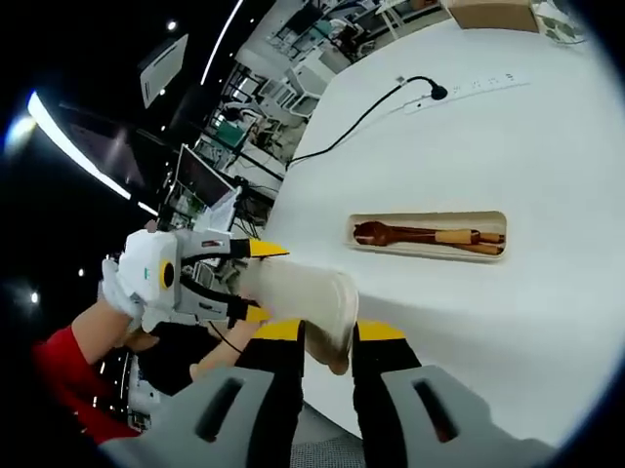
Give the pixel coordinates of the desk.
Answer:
[547, 146]

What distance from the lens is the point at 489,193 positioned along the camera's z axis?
7.70 inches

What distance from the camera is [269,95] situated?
329.9cm

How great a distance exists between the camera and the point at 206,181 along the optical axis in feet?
2.061

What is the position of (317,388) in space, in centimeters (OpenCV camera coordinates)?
(-1.0, 26.2, 25.3)

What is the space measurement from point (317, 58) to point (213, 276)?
419.4 cm

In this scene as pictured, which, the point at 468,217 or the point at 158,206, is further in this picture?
the point at 158,206

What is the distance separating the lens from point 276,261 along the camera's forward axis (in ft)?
0.659

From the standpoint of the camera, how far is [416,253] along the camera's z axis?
242 millimetres

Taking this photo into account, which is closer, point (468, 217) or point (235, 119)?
point (468, 217)

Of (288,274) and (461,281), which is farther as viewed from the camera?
(461,281)

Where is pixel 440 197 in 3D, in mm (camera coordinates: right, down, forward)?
(161, -39, 251)

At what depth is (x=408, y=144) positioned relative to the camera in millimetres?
333

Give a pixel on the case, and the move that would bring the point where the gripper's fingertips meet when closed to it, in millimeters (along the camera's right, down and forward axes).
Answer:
(430, 236), offset (116, -42, 97)

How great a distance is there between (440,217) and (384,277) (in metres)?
0.111

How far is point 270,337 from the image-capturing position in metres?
0.085

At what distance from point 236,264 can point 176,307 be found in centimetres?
278.5

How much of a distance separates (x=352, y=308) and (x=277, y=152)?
10.628 ft

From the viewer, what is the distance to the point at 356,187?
0.391 m
